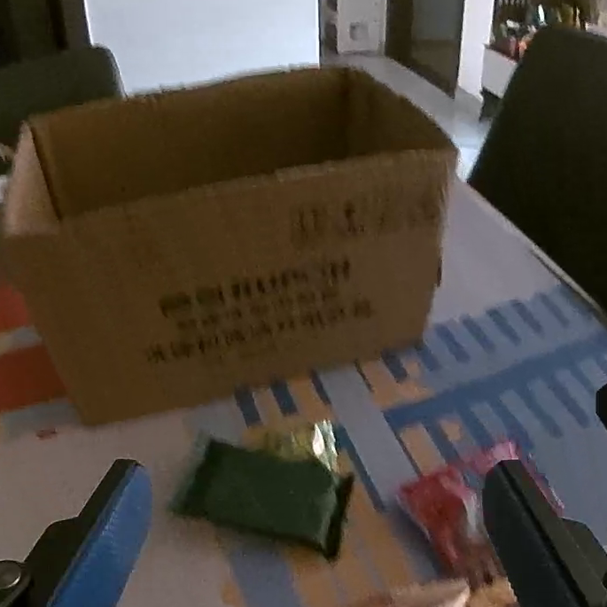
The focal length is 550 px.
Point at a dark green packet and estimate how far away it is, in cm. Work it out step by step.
Position in the image: (296, 500)
Edges: (194, 470), (344, 516)
Size in pixels = √((344 - 194)² + (516 - 470)²) = 157 px
True size ≈ 8.2 cm
Depth = focal length · true size / size in pixels = 550 · 8.2 / 157 = 28.7 cm
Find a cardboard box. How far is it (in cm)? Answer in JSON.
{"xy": [198, 245], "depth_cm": 25.1}
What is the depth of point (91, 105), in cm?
31.7
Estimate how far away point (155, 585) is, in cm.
24.9
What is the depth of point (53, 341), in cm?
26.0
